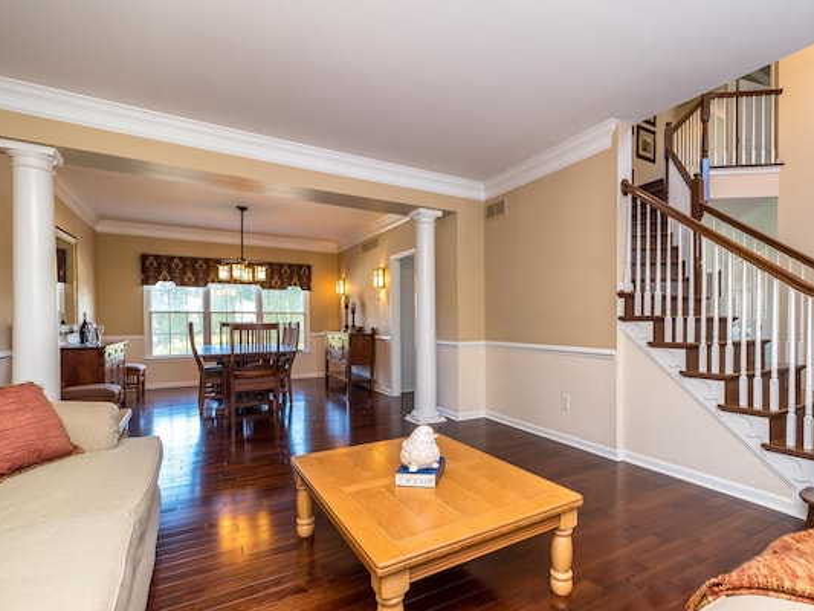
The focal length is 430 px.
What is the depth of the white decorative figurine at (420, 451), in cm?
183.7
